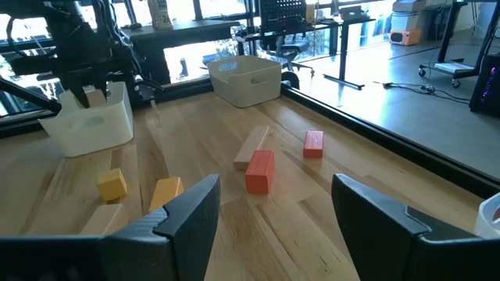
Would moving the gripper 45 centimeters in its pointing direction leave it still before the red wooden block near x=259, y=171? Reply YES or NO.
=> NO
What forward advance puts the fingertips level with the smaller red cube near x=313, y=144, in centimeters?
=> 28.0 centimeters
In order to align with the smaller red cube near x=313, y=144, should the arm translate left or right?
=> right
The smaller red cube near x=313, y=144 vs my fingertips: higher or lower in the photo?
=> higher
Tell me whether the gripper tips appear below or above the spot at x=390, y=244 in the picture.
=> above
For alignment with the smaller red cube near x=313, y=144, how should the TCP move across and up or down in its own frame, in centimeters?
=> 8.2 centimeters right and 9.0 centimeters down
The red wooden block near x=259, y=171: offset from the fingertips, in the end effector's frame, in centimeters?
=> 0.5 centimeters left, 9.6 centimeters down and 19.8 centimeters forward
